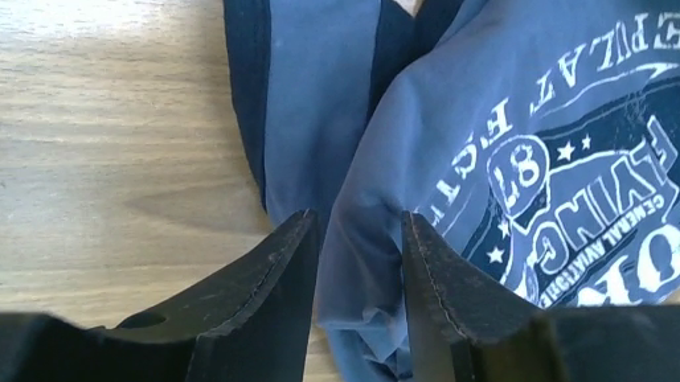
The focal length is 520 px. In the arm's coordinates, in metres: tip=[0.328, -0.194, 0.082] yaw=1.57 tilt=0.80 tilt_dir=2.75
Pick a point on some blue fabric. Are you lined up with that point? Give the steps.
Blue fabric: pixel (609, 144)
Where the gripper would land if it went straight down: (339, 207)
Offset right in the picture ≈ 0.135 m
Offset up in the picture ≈ 0.011 m
Picture right, in the arm's axes = (cos(yaw), sin(yaw)) = (cos(1.57), sin(1.57)) = (0.001, 1.000)
Picture up, in the arm's axes = (-sin(yaw), cos(yaw)) = (-1.000, 0.001)
Move = offset right × picture right + offset up × picture up = 0.135 × (0.001, 1.000) + 0.011 × (-1.000, 0.001) = (-0.011, 0.135) m
New position = tip + move = (0.328, -0.194) + (-0.011, 0.135) = (0.317, -0.059) m
Distance to move = √((-0.011)² + 0.135²) = 0.135 m
Lined up (within 0.02 m)? 0.135 ≥ 0.02, so no
